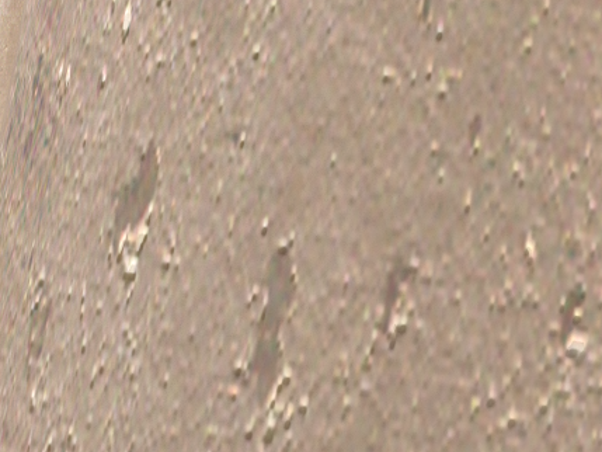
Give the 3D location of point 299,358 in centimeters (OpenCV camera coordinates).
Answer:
(0, 8, 80)

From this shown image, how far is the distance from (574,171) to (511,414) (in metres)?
0.16

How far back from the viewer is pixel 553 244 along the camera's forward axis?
785 mm

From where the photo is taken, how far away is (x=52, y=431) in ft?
2.91

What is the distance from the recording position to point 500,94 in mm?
784

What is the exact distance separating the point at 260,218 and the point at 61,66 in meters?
0.23

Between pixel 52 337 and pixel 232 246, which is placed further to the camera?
pixel 52 337

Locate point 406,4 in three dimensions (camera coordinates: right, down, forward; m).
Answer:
(0.07, -0.14, 0.79)

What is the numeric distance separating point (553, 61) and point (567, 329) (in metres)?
0.17

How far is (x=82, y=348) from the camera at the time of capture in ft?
2.87

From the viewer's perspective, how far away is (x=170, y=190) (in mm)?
846

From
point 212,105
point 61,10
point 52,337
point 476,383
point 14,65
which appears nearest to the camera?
point 476,383

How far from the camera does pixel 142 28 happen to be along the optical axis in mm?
877

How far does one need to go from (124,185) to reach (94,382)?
0.44ft

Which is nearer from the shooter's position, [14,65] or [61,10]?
[61,10]

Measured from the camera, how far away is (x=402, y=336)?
0.79 m

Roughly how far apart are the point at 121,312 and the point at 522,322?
269mm

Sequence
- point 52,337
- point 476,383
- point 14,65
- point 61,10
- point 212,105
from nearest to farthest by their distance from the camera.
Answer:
point 476,383, point 212,105, point 52,337, point 61,10, point 14,65

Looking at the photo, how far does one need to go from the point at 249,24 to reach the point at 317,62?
0.06 m

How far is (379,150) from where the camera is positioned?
0.79 metres

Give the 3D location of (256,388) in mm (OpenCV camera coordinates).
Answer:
(-27, 102, 805)

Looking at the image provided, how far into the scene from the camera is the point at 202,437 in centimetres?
82

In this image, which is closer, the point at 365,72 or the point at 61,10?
the point at 365,72
